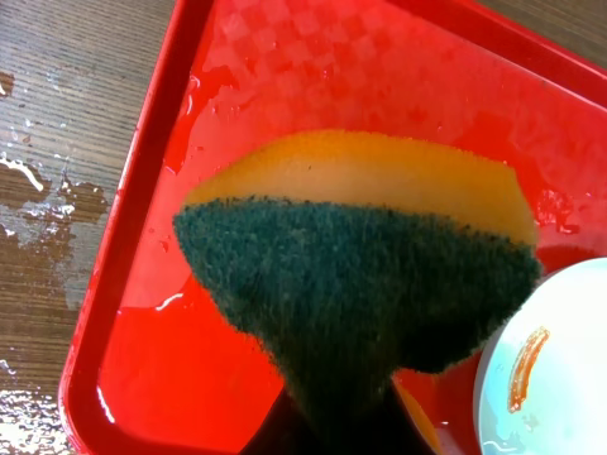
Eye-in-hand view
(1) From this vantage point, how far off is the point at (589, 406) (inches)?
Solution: around 10.8 inches
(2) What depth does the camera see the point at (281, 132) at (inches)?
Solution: around 8.8 inches
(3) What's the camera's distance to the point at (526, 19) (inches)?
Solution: around 9.8 inches
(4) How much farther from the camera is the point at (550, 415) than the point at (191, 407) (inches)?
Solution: around 1.6 inches
